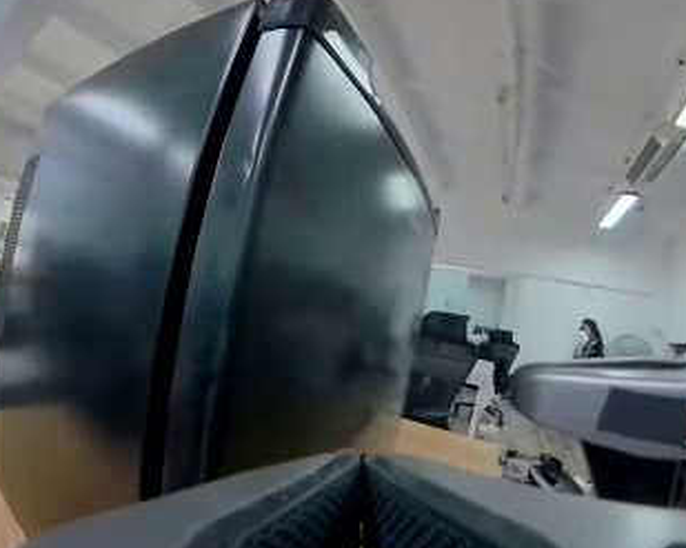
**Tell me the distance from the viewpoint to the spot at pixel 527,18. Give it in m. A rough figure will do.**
The depth is 2.10 m.

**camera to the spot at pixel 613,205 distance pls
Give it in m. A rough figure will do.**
Roughly 3.60 m.

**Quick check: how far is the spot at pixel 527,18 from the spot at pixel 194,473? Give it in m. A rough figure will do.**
Close to 3.29 m.

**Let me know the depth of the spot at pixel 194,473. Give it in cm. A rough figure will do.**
13 cm.

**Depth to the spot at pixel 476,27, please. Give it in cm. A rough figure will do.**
Somewhere near 253 cm.

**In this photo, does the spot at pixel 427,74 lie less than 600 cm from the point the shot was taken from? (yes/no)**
yes

